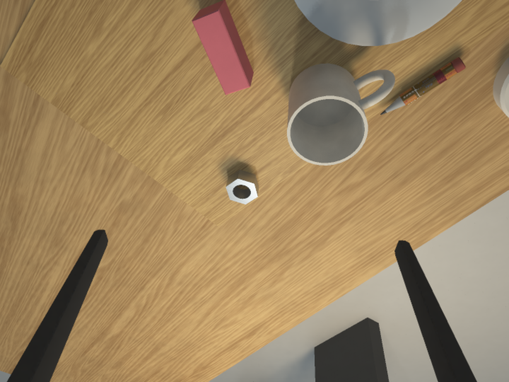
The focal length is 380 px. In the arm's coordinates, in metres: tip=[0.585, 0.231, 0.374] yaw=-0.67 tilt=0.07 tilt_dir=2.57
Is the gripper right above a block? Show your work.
Block: pixel (223, 47)
Where the gripper would land: (282, 12)
Error right in the image ≈ -0.053 m
Error up in the image ≈ -0.024 m
Image right, in the arm's axes = (cos(yaw), sin(yaw)) = (cos(-0.67), sin(-0.67)) = (0.784, -0.621)
Image up, in the arm's axes = (-sin(yaw), cos(yaw)) = (0.621, 0.784)
Move = error right × image right + error up × image up = -0.053 × (0.784, -0.621) + (-0.024) × (0.621, 0.784) = (-0.056, 0.014) m
Target = tip + move = (0.585, 0.231) + (-0.056, 0.014) = (0.529, 0.245) m
Distance to move = √((-0.056)² + 0.014²) = 0.058 m
Lined up (within 0.02 m)? 0.058 ≥ 0.02, so no
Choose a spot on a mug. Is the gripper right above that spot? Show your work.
Mug: pixel (331, 119)
Where the gripper would land: (282, 12)
Error right in the image ≈ 0.066 m
Error up in the image ≈ -0.110 m
Image right, in the arm's axes = (cos(yaw), sin(yaw)) = (cos(-0.67), sin(-0.67)) = (0.784, -0.621)
Image up, in the arm's axes = (-sin(yaw), cos(yaw)) = (0.621, 0.784)
Move = error right × image right + error up × image up = 0.066 × (0.784, -0.621) + (-0.110) × (0.621, 0.784) = (-0.017, -0.127) m
Target = tip + move = (0.585, 0.231) + (-0.017, -0.127) = (0.568, 0.104) m
Distance to move = √((-0.017)² + (-0.127)²) = 0.128 m
Lined up (within 0.02 m)? 0.128 ≥ 0.02, so no
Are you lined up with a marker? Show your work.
Marker: pixel (427, 84)
Where the gripper would land: (282, 12)
Error right in the image ≈ 0.156 m
Error up in the image ≈ -0.058 m
Image right, in the arm's axes = (cos(yaw), sin(yaw)) = (cos(-0.67), sin(-0.67)) = (0.784, -0.621)
Image up, in the arm's axes = (-sin(yaw), cos(yaw)) = (0.621, 0.784)
Move = error right × image right + error up × image up = 0.156 × (0.784, -0.621) + (-0.058) × (0.621, 0.784) = (0.086, -0.142) m
Target = tip + move = (0.585, 0.231) + (0.086, -0.142) = (0.671, 0.089) m
Distance to move = √(0.086² + (-0.142)²) = 0.166 m
Lined up (within 0.02 m)? 0.166 ≥ 0.02, so no
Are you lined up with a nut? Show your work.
Nut: pixel (240, 192)
Where the gripper would land: (282, 12)
Error right in the image ≈ -0.039 m
Error up in the image ≈ -0.229 m
Image right, in the arm's axes = (cos(yaw), sin(yaw)) = (cos(-0.67), sin(-0.67)) = (0.784, -0.621)
Image up, in the arm's axes = (-sin(yaw), cos(yaw)) = (0.621, 0.784)
Move = error right × image right + error up × image up = -0.039 × (0.784, -0.621) + (-0.229) × (0.621, 0.784) = (-0.173, -0.155) m
Target = tip + move = (0.585, 0.231) + (-0.173, -0.155) = (0.412, 0.076) m
Distance to move = √((-0.173)² + (-0.155)²) = 0.232 m
Lined up (within 0.02 m)? 0.232 ≥ 0.02, so no
